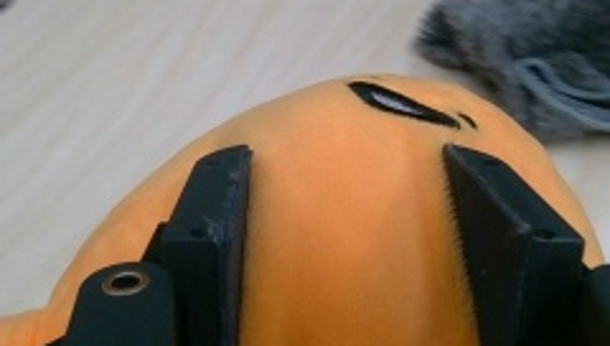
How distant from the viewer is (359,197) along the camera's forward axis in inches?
3.89

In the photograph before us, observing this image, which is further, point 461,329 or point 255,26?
point 255,26

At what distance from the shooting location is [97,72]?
0.313 meters

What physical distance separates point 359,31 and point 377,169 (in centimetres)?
23.1

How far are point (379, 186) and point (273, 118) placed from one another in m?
0.037

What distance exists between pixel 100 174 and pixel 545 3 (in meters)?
0.232

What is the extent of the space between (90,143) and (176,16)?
0.109 m

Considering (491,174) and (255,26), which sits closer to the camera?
(491,174)

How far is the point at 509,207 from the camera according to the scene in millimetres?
79

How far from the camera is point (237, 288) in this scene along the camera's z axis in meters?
0.087

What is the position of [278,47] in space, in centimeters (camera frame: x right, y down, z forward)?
(-1.5, -7.3, 31.6)

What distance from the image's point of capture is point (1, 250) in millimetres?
241

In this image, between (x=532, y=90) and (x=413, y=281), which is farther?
(x=532, y=90)

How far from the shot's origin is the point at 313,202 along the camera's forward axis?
0.098m

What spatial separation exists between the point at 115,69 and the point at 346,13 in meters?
0.140

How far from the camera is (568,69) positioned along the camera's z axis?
0.869ft

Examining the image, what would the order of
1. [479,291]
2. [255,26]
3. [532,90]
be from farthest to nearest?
[255,26] → [532,90] → [479,291]

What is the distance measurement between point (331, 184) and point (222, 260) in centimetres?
3.3

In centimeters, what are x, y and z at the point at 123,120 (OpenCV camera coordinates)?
(-9.5, -2.7, 28.7)

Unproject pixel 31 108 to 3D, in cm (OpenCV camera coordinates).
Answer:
(-14.9, -3.6, 29.8)

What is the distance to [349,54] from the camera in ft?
1.011

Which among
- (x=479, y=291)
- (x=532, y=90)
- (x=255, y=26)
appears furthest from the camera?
(x=255, y=26)

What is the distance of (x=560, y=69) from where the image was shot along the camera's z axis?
0.872 feet
